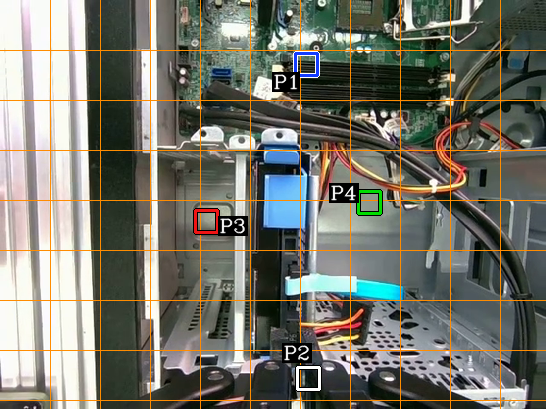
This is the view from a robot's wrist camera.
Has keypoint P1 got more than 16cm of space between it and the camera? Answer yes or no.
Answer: yes
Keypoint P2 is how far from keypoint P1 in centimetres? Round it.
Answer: 25cm
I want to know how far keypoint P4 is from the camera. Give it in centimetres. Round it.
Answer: 33cm
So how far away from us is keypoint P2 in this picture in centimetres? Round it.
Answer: 11cm
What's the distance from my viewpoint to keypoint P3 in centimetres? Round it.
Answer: 32cm
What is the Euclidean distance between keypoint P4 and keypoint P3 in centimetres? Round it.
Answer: 16cm
